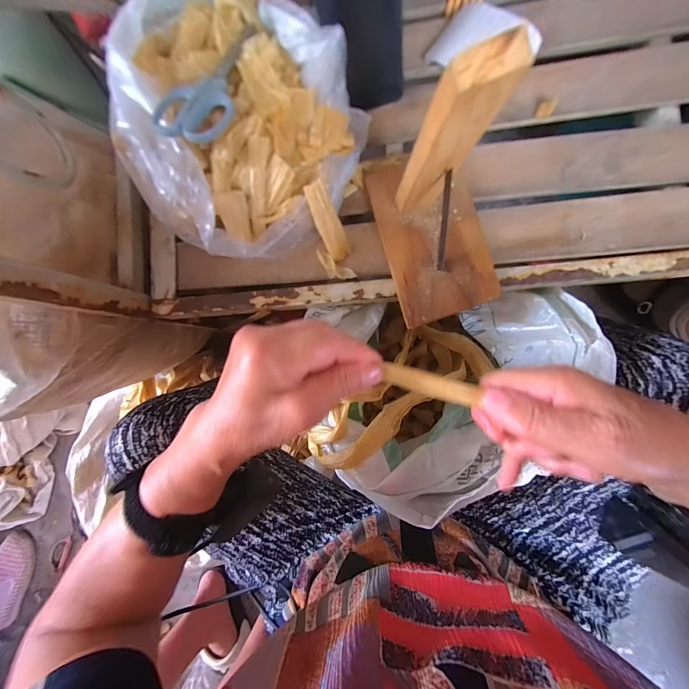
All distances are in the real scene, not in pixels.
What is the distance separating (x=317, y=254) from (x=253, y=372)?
21.9 cm

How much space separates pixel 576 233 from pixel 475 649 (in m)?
0.37

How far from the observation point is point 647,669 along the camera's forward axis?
57.5cm

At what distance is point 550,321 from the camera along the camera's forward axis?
317mm

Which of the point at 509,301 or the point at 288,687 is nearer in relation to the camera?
the point at 288,687

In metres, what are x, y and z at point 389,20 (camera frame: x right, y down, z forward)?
(0.043, -0.308, 0.284)

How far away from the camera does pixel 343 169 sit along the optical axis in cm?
30.9

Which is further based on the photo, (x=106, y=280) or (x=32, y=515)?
(x=32, y=515)

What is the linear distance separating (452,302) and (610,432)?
189mm

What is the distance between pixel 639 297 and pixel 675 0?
1.434ft

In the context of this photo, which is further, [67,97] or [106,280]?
[67,97]

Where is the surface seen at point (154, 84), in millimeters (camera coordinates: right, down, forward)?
(-177, -243, 279)

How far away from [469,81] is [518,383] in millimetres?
165

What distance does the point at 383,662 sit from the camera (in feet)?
0.61

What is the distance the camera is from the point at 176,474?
181 mm

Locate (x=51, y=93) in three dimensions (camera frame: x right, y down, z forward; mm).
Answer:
(-523, -449, 534)

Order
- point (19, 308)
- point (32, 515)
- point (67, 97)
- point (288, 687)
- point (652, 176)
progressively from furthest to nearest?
point (32, 515), point (67, 97), point (652, 176), point (19, 308), point (288, 687)

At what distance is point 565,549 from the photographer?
0.970ft

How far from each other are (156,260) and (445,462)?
15.70 inches

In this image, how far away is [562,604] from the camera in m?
0.29

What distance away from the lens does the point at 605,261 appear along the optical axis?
1.024 ft

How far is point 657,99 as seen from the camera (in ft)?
1.05

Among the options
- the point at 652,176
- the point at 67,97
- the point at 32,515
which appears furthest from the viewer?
the point at 32,515
